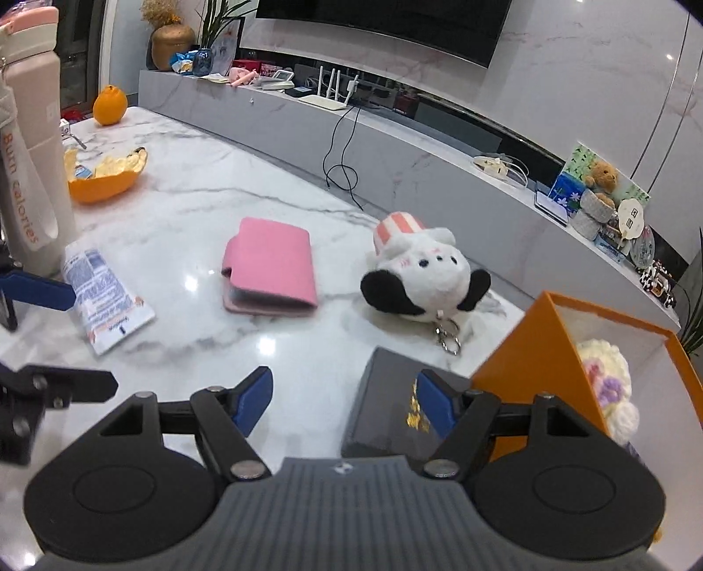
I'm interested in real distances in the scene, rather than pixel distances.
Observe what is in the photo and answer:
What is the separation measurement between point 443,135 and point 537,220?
63.5 centimetres

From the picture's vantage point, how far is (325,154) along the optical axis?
1.30 metres

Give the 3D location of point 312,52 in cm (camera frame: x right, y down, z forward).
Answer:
(-16.7, -121.3, 130.9)

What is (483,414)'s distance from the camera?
8.0cm

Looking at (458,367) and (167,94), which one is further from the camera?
(167,94)

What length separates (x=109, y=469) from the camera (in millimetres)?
46

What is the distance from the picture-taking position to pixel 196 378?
0.660ft

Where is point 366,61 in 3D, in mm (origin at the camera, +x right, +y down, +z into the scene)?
(93, -1068, 1219)

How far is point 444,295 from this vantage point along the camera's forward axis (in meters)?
0.25

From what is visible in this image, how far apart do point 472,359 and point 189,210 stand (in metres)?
0.33

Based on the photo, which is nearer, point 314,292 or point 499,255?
point 314,292

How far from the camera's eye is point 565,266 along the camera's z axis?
1001 mm

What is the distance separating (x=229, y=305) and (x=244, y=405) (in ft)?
0.51

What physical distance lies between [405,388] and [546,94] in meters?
1.32

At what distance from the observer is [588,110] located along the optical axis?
847 mm

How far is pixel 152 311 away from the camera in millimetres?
221

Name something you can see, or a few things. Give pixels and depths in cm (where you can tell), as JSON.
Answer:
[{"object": "dark grey box", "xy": [387, 404], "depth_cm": 18.6}, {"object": "white-and-black plush toy", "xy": [422, 277], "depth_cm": 25.0}, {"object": "orange peel", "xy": [106, 176]}, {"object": "tall pale bottle", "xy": [31, 154]}, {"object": "pink wallet", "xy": [270, 272], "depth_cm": 25.9}, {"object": "long media shelf", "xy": [396, 145], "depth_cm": 113.0}]

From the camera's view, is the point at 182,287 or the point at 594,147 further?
the point at 594,147
